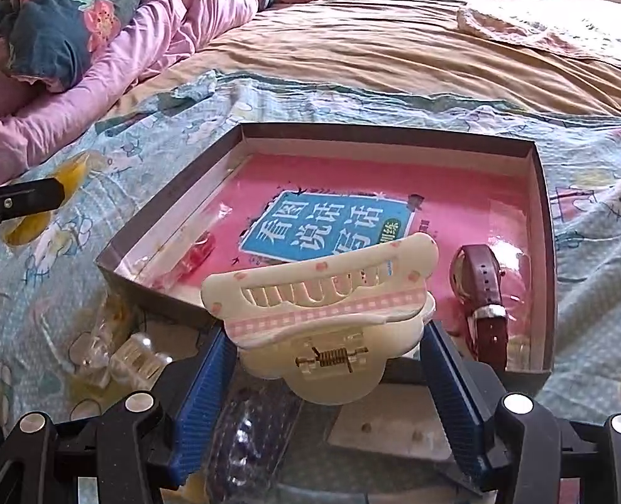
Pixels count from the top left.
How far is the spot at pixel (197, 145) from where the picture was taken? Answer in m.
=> Maybe 0.467 meters.
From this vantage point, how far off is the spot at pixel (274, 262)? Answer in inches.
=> It's about 11.2 inches away.
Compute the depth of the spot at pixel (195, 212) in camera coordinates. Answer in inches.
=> That's 13.9 inches.
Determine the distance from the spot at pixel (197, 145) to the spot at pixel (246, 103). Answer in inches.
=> About 4.9 inches, straight-line.
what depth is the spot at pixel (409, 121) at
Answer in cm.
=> The spot at pixel (409, 121) sits about 41.9 centimeters away.
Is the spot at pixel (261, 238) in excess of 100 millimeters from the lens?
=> Yes
